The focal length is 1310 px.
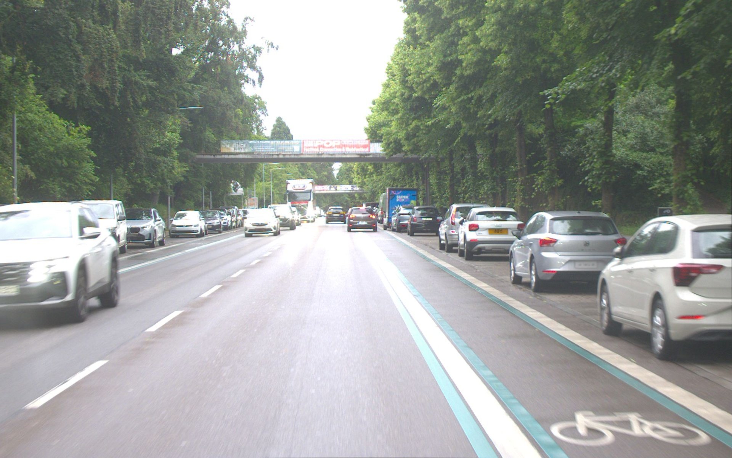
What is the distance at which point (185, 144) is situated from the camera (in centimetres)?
7589

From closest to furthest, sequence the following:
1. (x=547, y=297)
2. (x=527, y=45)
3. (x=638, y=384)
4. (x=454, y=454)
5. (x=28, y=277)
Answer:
(x=454, y=454) → (x=638, y=384) → (x=28, y=277) → (x=547, y=297) → (x=527, y=45)

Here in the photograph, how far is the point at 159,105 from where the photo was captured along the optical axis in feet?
204

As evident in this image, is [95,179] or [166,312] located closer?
[166,312]

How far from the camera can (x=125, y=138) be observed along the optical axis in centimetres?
6285

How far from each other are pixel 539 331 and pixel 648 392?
16.1ft

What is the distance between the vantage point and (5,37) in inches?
1366

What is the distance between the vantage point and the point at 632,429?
8764 millimetres

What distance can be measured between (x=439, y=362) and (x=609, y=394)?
7.89ft

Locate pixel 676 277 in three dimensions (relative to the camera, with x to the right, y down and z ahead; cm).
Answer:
(309, 52, 1292)

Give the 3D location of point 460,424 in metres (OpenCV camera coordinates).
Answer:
(0.68, 1.39, 9.13)

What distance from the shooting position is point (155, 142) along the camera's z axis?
61.5 m

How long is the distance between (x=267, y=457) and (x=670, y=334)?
619cm

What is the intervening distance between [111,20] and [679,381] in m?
31.7

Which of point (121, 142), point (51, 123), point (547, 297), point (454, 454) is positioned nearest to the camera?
point (454, 454)

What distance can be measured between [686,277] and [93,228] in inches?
365

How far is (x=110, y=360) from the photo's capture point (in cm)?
1271

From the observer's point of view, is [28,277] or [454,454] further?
[28,277]

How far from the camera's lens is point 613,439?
853 cm

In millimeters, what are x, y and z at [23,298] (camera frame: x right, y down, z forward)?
(-4500, 974, 17306)

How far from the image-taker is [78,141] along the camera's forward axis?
53.5m

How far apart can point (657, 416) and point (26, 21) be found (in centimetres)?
3130

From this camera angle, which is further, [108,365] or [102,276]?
[102,276]
